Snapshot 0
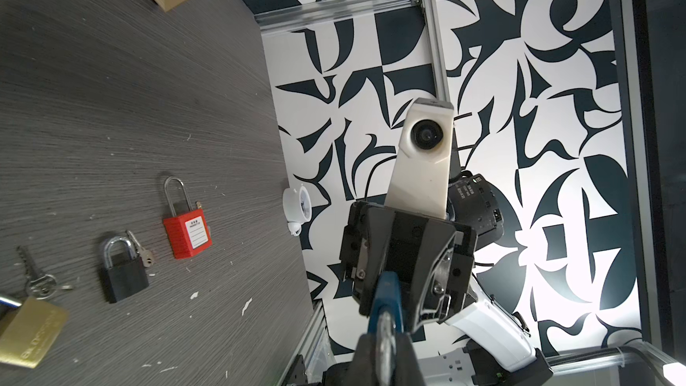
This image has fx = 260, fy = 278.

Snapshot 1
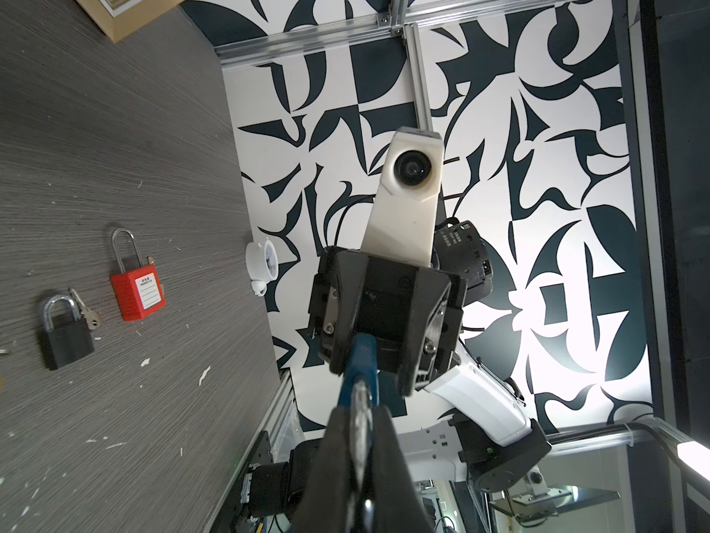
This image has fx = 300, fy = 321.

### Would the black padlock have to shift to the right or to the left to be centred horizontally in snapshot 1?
right

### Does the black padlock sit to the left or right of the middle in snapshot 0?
left

